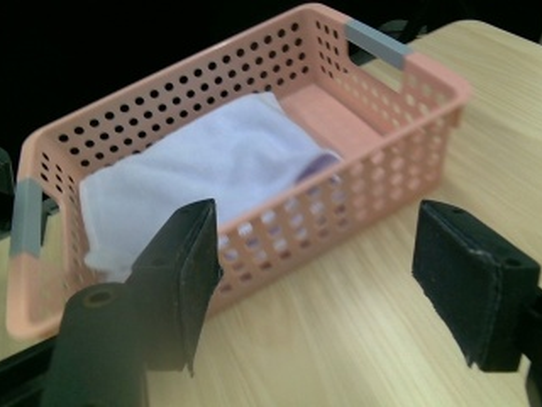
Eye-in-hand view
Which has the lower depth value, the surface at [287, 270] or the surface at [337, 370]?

surface at [337, 370]

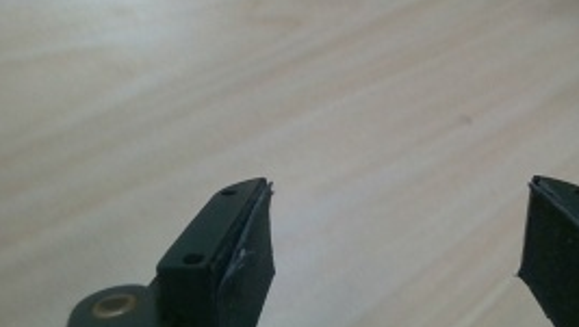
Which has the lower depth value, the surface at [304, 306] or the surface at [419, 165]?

surface at [304, 306]

